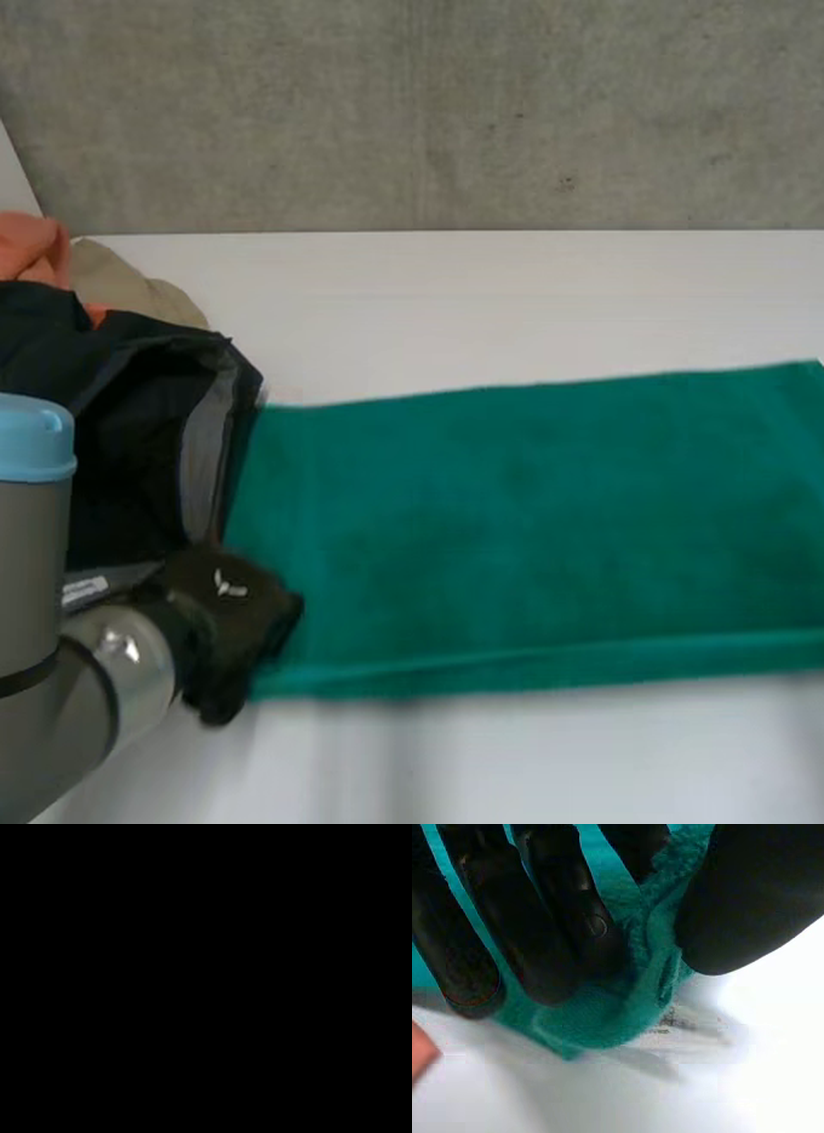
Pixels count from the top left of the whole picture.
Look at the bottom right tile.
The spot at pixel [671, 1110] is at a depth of 22 centimetres.
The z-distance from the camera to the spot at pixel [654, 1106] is 22 centimetres.
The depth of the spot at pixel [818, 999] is 24 centimetres.
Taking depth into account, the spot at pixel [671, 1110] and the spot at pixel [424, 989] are 15 centimetres apart.
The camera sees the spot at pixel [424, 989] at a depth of 26 centimetres.
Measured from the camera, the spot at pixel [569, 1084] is 23 centimetres away.
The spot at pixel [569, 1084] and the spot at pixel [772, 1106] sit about 10 centimetres from each other.
